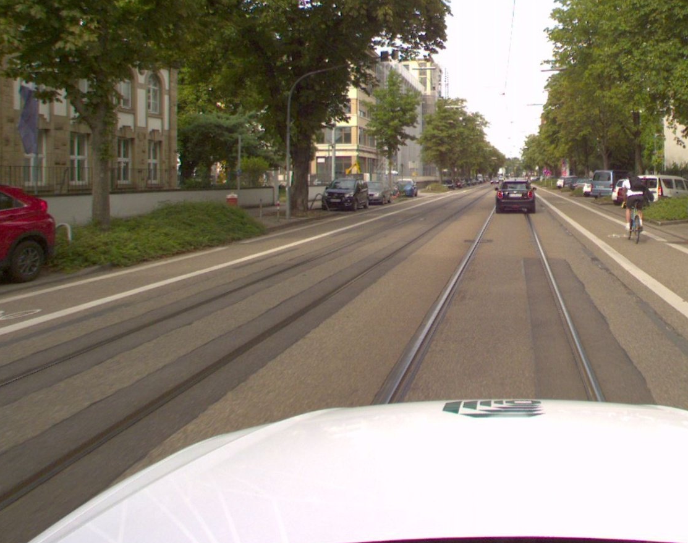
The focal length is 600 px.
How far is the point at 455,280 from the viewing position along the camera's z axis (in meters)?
8.77

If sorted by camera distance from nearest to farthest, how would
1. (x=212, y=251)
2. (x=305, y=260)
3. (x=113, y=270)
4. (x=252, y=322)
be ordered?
(x=252, y=322), (x=305, y=260), (x=113, y=270), (x=212, y=251)

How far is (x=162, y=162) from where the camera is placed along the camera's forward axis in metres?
35.0

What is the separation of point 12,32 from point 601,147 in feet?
173

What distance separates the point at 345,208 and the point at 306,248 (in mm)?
18339

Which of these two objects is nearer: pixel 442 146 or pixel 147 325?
pixel 147 325

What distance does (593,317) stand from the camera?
244 inches

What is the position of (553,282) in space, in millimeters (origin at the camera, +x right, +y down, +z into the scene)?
(3007, 192, 8259)

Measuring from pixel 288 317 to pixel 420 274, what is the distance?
301 cm

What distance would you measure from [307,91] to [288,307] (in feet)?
59.0

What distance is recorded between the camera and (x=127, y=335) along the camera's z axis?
6690mm

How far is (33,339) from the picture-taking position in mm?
6971

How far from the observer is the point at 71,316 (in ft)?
26.3

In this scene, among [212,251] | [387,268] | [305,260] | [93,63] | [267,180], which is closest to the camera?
[387,268]

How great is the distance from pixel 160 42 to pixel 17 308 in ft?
30.0

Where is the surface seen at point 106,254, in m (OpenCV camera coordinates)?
(-4.45, -0.44, 13.33)

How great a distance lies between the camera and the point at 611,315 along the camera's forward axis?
622 centimetres

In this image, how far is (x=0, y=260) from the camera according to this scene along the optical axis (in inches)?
434

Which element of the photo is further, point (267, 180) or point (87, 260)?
point (267, 180)

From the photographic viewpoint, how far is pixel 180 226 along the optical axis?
53.1ft

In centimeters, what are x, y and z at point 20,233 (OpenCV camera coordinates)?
(-498, -73, 1117)

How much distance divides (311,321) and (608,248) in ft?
26.7
